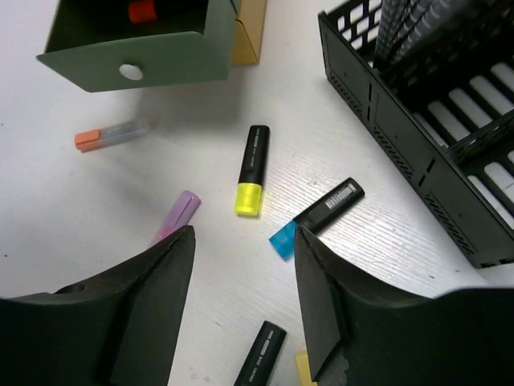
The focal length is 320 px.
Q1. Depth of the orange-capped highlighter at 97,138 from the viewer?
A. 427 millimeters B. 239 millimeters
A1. A. 427 millimeters

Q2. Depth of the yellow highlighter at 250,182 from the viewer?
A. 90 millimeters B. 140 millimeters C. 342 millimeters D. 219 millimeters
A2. C. 342 millimeters

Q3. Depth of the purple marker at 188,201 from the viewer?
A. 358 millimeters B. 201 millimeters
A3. A. 358 millimeters

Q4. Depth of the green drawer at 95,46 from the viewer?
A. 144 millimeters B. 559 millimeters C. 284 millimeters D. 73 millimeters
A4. C. 284 millimeters

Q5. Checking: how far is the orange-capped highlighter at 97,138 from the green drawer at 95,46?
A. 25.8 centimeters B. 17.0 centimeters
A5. B. 17.0 centimeters

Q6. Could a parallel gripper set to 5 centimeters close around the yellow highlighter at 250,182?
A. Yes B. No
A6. A. Yes

